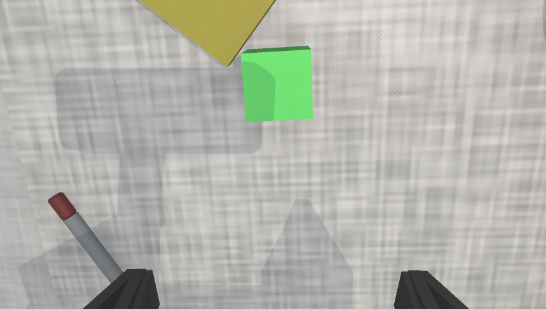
How far from the camera would you say the pen at pixel <85, 236> is, in centimetres? A rough figure will do. Answer in a sentence. The scene depth at the pen at pixel <85, 236> is 22 centimetres.
Tell me: the spot at pixel <12, 287> or the block at pixel <277, 84>, which is nearer the camera? Answer in a sentence. Of the spot at pixel <12, 287> and the block at pixel <277, 84>, the lower depth value goes to the block at pixel <277, 84>.
Give the depth of the spot at pixel <486, 16> relative to the camera. [centimetres] A rough figure will do. Answer in a sentence. The spot at pixel <486, 16> is at a depth of 18 centimetres.
Along the viewing direction, how far away is the spot at pixel <541, 66>, in centimetres? A rough figure will do. Answer in a sentence. The estimated depth of the spot at pixel <541, 66> from the camera is 18 centimetres.
